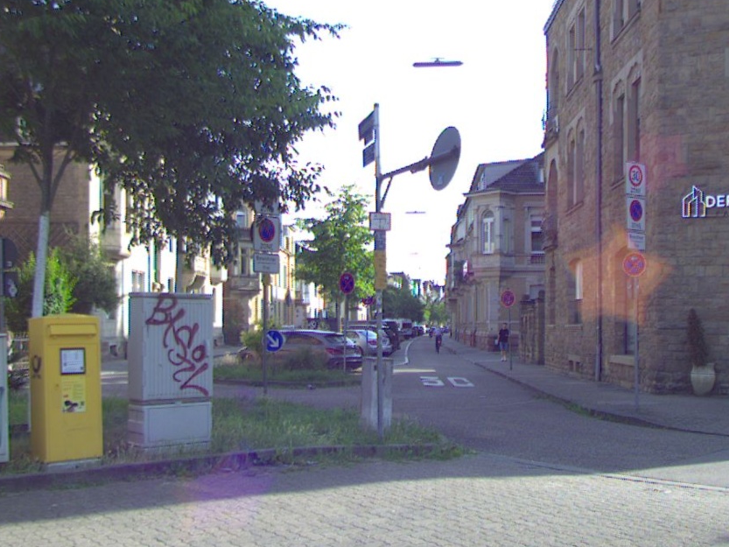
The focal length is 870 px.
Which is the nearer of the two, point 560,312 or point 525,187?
point 560,312

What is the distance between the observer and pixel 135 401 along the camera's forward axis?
26.3 ft

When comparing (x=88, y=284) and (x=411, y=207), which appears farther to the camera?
(x=411, y=207)

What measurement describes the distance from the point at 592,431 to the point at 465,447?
3.35 m

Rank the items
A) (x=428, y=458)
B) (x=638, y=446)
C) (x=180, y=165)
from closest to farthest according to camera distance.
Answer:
(x=428, y=458), (x=638, y=446), (x=180, y=165)

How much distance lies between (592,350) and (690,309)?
6.00 metres

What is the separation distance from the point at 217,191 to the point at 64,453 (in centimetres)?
495

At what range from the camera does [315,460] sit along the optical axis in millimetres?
8136

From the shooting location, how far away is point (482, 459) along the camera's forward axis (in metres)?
8.95

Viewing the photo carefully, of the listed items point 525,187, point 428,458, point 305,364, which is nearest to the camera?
point 428,458

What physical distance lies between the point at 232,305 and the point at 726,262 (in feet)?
178

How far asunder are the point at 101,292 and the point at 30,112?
25.2 m

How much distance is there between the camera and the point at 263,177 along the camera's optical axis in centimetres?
1388

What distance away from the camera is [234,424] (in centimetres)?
1000

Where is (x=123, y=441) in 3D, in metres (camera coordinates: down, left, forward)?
(1.59, 2.37, 8.42)

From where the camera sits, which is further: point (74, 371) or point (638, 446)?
point (638, 446)

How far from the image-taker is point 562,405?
17762 millimetres

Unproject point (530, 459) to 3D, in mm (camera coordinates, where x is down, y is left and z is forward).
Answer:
(1949, -1812, 9414)

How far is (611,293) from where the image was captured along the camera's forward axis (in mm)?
23141

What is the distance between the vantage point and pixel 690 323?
1832 centimetres

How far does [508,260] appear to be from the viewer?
53.0 m

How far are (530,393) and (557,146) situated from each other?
11.8 m

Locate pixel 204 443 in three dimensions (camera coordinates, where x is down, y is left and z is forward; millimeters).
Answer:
(1561, 1532, 8203)
